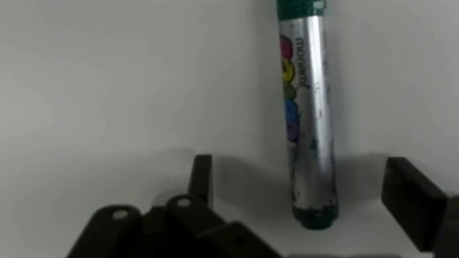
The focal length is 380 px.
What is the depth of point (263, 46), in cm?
15.8
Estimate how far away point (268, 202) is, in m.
0.176
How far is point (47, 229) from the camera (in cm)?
18.8
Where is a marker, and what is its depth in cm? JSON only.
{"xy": [309, 96], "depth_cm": 14.5}
